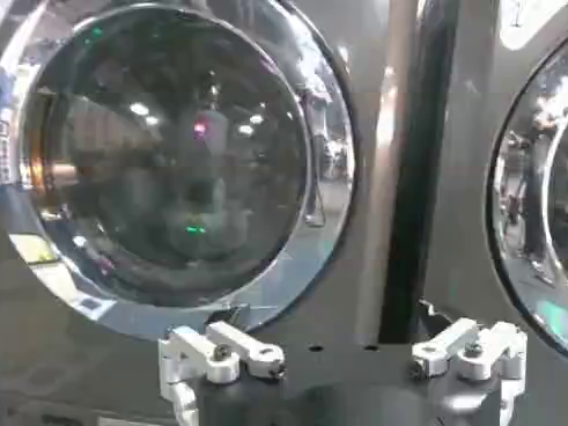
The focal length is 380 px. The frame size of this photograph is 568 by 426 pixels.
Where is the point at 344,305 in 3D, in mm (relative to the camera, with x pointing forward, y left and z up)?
(629, -101, -153)

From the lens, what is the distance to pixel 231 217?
67.0 cm

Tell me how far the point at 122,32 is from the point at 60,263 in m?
0.382

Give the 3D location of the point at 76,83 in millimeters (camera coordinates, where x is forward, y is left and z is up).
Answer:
(653, 334, 209)

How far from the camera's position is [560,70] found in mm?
527

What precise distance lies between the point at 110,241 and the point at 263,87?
383 millimetres

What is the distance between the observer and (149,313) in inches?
25.16

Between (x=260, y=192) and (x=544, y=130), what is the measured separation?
45.4 cm

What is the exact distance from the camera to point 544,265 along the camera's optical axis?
0.567 metres

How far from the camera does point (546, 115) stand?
54.0 centimetres

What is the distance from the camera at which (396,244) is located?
652 millimetres

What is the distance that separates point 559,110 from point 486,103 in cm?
10.7

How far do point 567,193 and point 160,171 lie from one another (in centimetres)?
69.4

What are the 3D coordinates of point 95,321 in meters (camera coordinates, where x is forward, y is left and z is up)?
(0.673, 0.318, -0.183)

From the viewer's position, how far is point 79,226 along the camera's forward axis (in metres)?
0.699

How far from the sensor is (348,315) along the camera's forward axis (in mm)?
631

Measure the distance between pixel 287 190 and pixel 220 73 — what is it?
22.0 cm

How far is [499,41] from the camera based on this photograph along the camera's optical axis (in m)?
0.541
